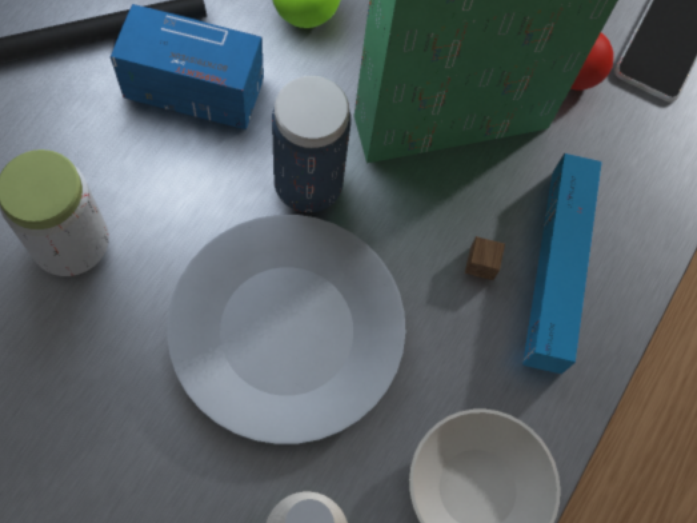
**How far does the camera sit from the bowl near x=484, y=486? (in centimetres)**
Measured from the camera, the bowl near x=484, y=486 is 79.8 centimeters away.

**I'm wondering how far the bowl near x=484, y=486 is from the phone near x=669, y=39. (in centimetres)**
Measured in 3D, the distance from the phone near x=669, y=39 to the bowl near x=484, y=486 is 51.1 centimeters.

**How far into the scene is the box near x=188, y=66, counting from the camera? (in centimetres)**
From the lens, the box near x=188, y=66 is about 84.6 centimeters away.

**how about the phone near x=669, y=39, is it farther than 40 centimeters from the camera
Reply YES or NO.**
YES.

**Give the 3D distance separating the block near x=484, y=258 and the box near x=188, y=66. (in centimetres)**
The Euclidean distance from the block near x=484, y=258 to the box near x=188, y=66 measures 32.6 centimeters.

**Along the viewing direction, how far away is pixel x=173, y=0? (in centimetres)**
Pixel x=173, y=0 appears at a camera distance of 93.0 centimeters.

